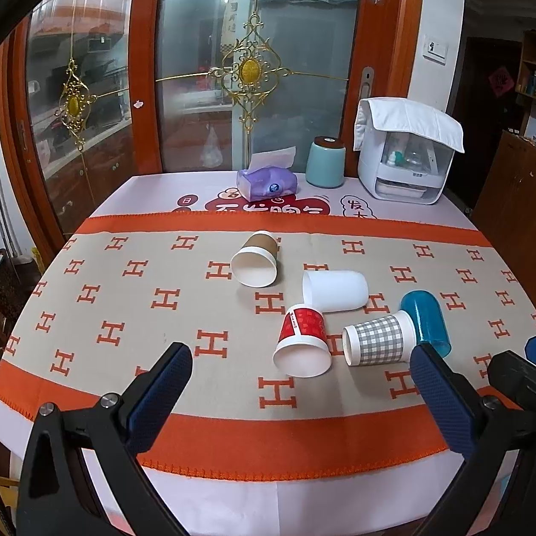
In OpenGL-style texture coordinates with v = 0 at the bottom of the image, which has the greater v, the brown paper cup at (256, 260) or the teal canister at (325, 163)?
The teal canister
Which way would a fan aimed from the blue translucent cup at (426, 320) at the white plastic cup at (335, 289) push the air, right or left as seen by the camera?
Left
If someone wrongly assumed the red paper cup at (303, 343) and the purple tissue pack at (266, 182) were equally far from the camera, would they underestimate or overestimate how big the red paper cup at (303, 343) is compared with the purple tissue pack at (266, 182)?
Overestimate
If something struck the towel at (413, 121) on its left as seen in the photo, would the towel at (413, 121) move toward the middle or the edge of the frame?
The edge
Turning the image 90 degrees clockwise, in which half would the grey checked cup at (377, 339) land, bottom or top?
Bottom
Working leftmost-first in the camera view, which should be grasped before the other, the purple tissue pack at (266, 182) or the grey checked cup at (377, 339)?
The purple tissue pack
